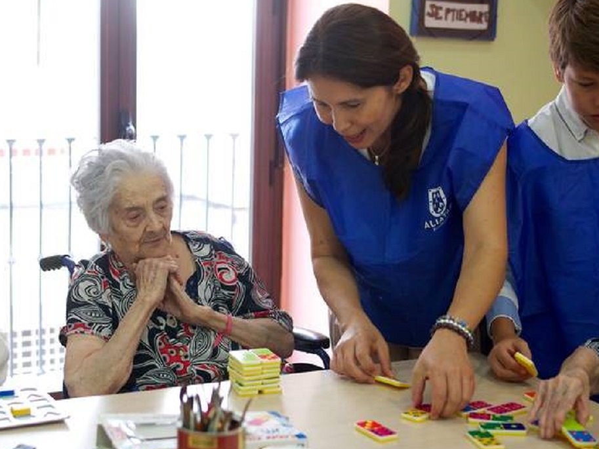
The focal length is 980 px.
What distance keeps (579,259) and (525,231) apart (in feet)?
0.43

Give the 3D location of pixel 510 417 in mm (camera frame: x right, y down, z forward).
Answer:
(378, 347, 1792)

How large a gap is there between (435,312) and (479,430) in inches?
21.5

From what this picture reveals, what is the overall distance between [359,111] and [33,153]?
196cm

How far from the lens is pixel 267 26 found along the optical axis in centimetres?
386

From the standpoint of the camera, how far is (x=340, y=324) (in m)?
2.14

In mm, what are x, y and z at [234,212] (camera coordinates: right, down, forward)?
(-266, -48, 4022)

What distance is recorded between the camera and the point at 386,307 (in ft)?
7.39

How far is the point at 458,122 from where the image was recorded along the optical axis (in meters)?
2.04

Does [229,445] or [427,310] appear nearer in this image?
[229,445]

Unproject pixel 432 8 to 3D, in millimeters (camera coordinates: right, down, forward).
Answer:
(479, -783, 3594)

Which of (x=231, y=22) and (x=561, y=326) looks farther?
(x=231, y=22)

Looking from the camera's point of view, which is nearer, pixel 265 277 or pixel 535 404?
pixel 535 404

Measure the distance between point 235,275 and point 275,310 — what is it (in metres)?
0.14

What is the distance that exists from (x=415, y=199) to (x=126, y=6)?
186cm

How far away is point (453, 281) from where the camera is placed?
218cm

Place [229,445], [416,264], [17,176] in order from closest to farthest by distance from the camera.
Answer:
[229,445] < [416,264] < [17,176]

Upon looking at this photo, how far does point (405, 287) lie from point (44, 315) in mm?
1984

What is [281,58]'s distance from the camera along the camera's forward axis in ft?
12.8

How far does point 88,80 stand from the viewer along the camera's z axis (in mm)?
3586

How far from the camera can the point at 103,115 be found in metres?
3.58

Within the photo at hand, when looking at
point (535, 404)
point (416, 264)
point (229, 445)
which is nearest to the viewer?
point (229, 445)

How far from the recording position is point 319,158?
7.06ft
